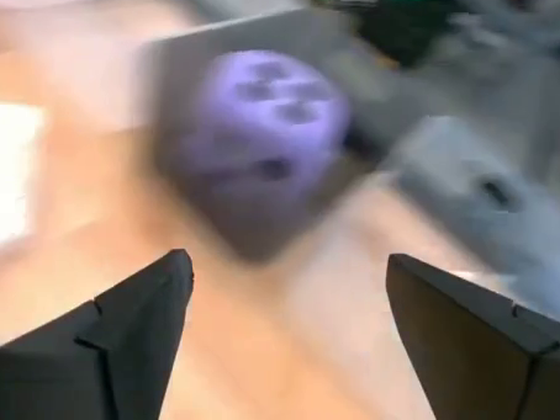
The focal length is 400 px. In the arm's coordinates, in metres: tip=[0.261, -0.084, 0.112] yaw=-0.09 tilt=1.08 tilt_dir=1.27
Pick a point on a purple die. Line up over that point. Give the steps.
Purple die: pixel (258, 137)
Where the gripper would land: (181, 388)
Offset right in the image ≈ 0.013 m
Offset up in the image ≈ 0.113 m
Image right, in the arm's axes = (cos(yaw), sin(yaw)) = (cos(-0.09), sin(-0.09)) = (0.996, -0.090)
Image up, in the arm's axes = (-sin(yaw), cos(yaw)) = (0.090, 0.996)
Move = offset right × image right + offset up × image up = 0.013 × (0.996, -0.090) + 0.113 × (0.090, 0.996) = (0.023, 0.111) m
Target = tip + move = (0.261, -0.084) + (0.023, 0.111) = (0.284, 0.027) m
Distance to move = √(0.023² + 0.111²) = 0.113 m
Already lined up (within 0.02 m)? 0.113 ≥ 0.02, so no
